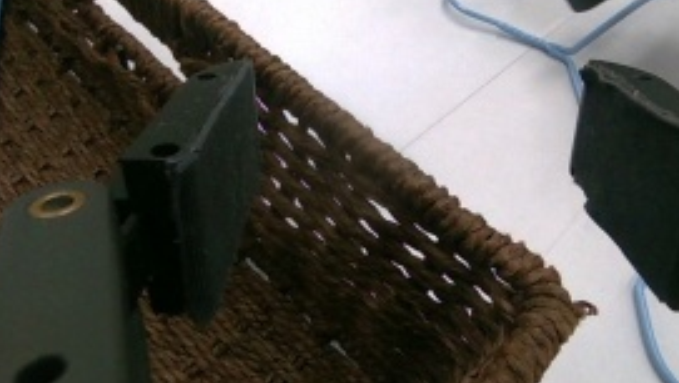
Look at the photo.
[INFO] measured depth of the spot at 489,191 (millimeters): 286
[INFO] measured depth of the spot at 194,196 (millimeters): 80
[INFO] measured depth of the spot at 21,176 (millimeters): 263
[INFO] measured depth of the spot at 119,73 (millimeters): 245
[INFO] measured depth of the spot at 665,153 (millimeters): 82
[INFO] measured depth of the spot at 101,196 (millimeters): 78
